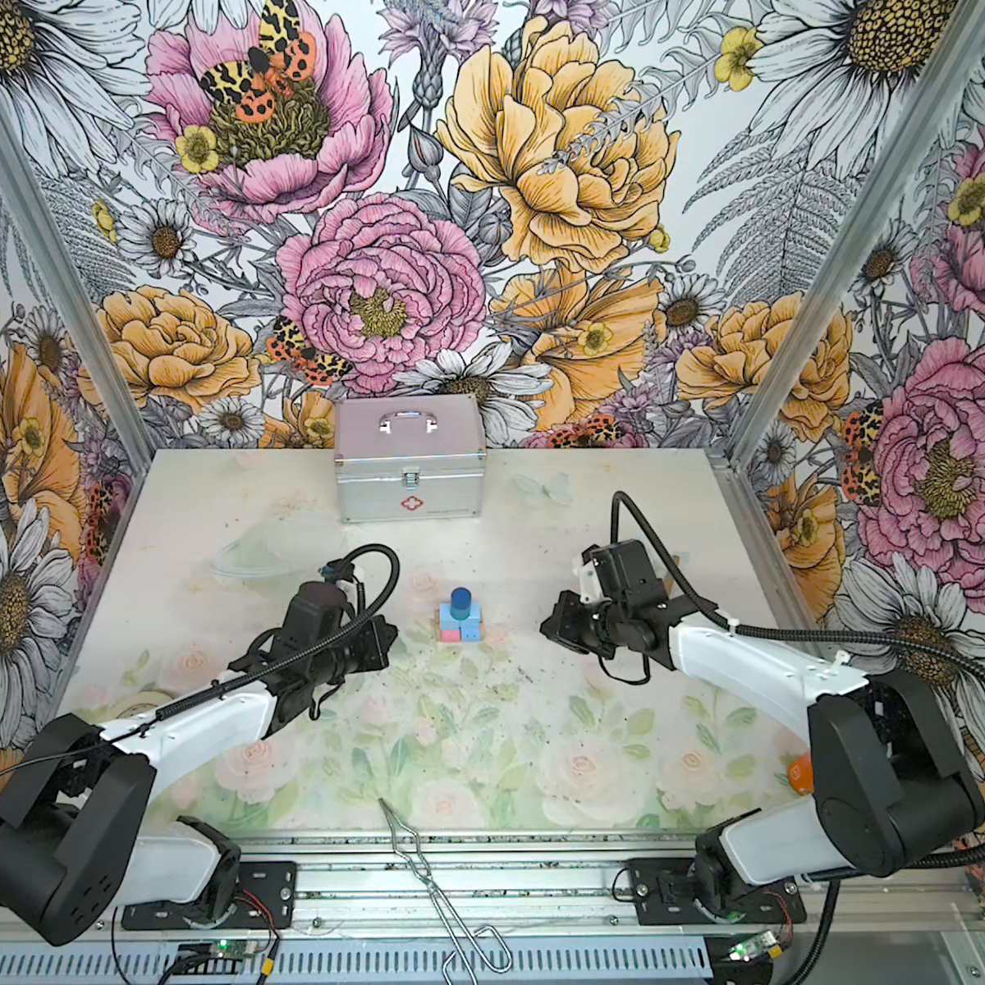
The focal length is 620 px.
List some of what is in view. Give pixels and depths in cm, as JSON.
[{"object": "metal wire tongs", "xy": [487, 950], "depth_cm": 72.1}, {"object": "silver aluminium case", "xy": [396, 462], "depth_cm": 103.2}]
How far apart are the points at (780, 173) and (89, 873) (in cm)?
112.3
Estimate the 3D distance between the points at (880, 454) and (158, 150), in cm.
110.2
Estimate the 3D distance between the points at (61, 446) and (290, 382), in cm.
38.8
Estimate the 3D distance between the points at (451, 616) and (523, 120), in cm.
69.0
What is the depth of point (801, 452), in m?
1.09
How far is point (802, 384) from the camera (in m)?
1.09
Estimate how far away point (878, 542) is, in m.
0.92
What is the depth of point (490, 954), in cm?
72.0
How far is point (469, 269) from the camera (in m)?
0.98
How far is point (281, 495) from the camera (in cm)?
115.5
